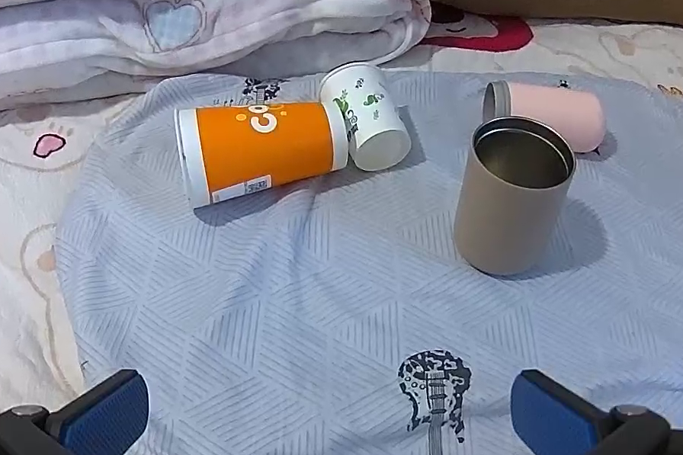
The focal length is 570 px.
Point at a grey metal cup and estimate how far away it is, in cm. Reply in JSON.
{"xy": [517, 158], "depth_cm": 39.3}
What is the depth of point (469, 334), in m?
0.398
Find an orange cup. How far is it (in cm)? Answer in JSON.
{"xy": [233, 148], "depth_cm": 43.4}
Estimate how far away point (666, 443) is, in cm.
8.2
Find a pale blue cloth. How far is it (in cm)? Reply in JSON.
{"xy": [271, 317], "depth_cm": 40.8}
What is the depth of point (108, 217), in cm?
47.5
